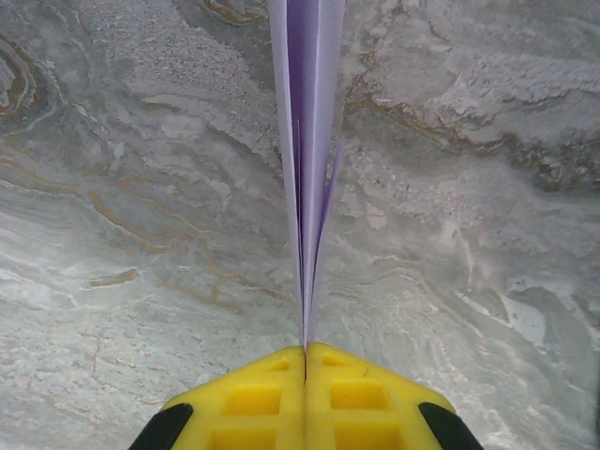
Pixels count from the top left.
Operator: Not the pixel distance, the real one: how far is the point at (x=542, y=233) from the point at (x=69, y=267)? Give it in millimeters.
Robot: Roughly 279 mm.
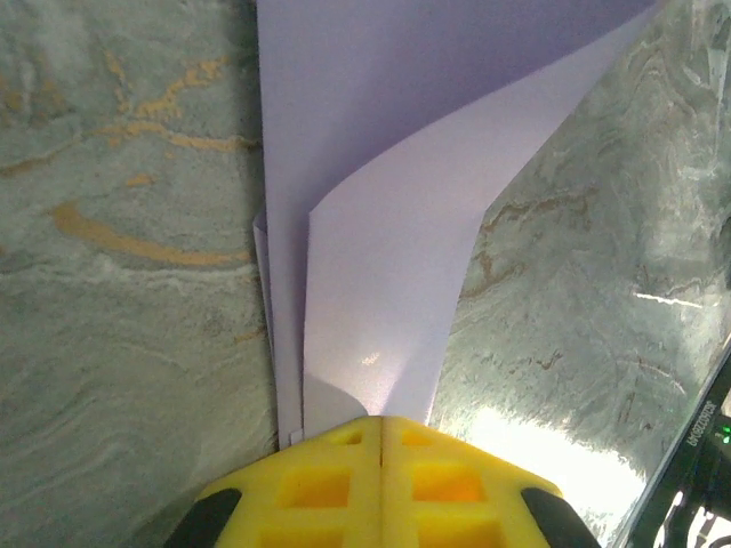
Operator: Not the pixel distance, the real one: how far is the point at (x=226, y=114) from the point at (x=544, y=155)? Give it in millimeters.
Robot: Roughly 88 mm.
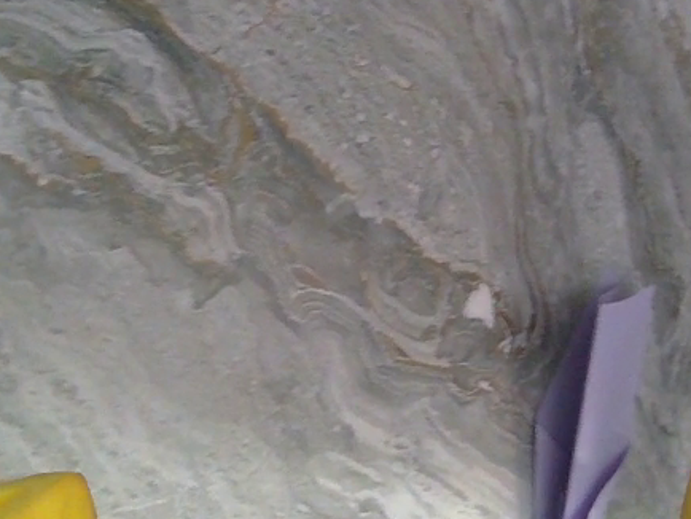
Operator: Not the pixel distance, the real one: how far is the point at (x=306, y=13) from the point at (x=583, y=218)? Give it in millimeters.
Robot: Roughly 190 mm.
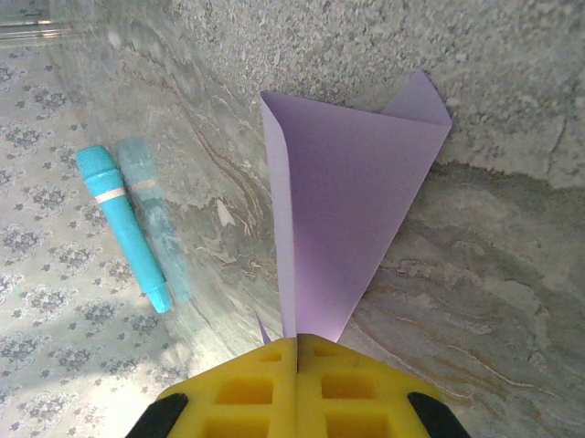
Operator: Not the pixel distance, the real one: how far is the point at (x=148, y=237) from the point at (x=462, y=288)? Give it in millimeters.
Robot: Roughly 453 mm.
